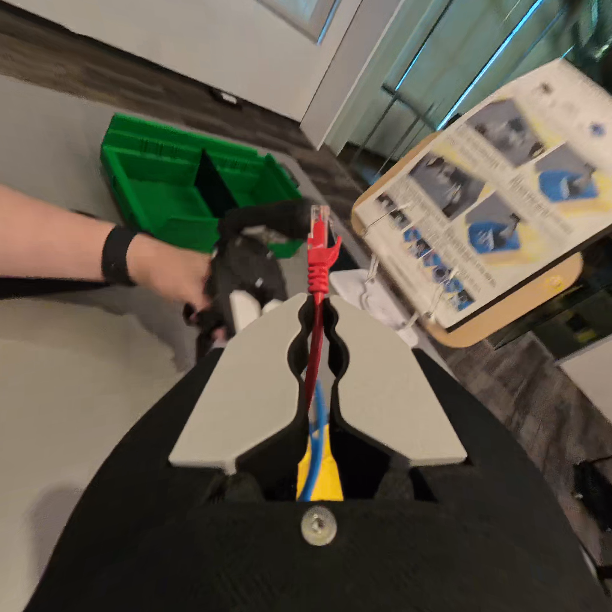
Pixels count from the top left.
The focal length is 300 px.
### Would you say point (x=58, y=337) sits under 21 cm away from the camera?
no

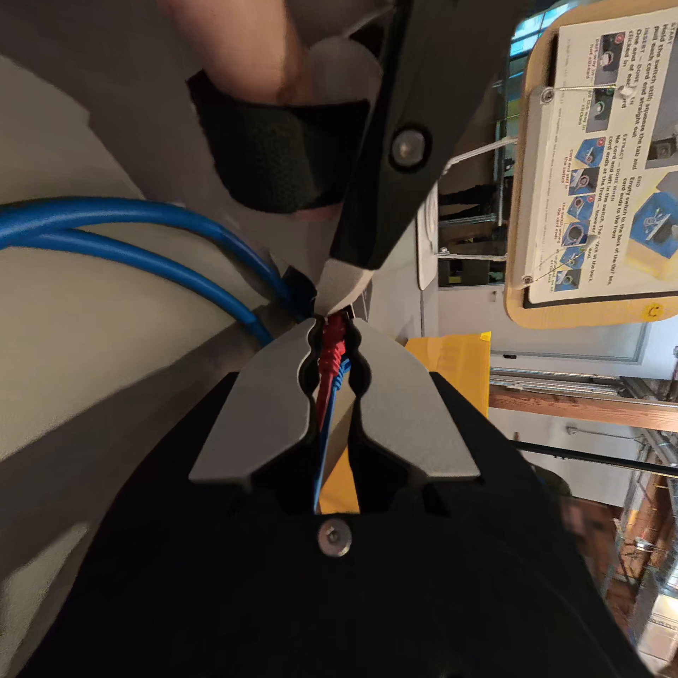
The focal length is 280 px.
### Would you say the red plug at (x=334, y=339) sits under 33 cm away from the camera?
yes

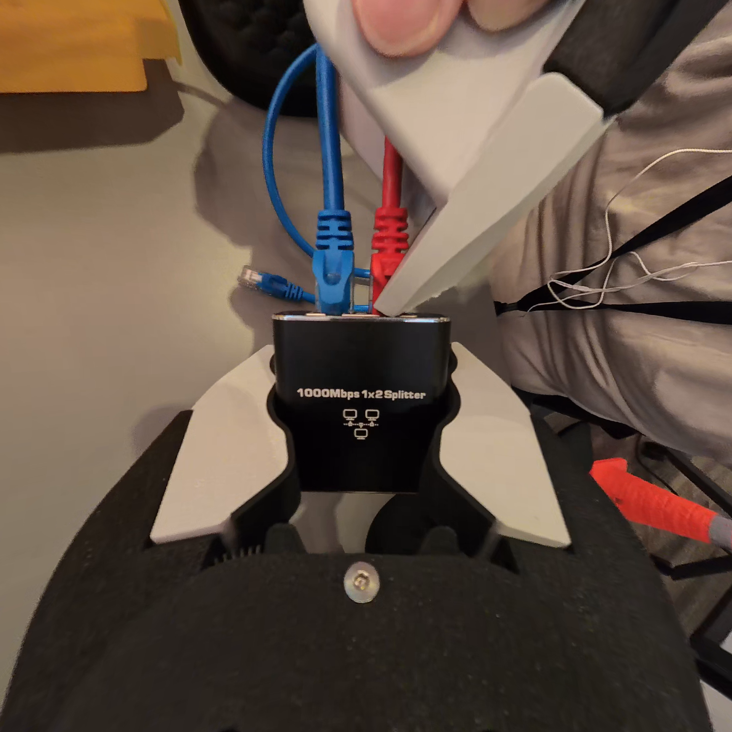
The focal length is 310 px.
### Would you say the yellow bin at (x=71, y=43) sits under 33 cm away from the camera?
yes

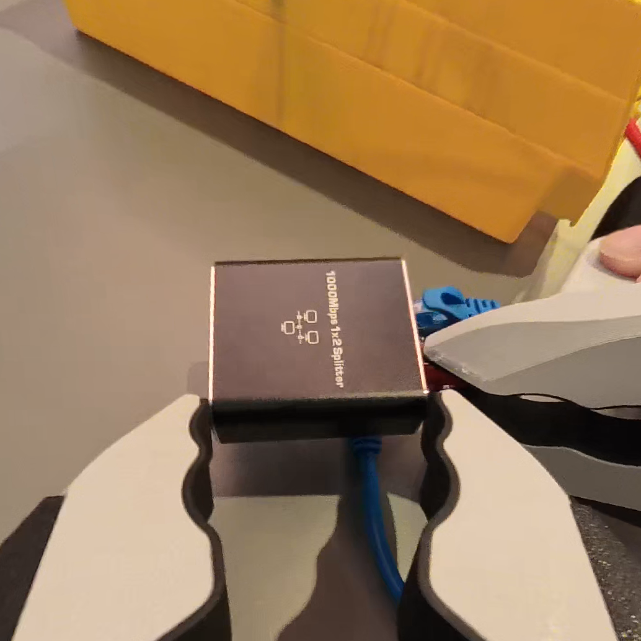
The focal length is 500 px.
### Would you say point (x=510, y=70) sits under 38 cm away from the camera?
yes

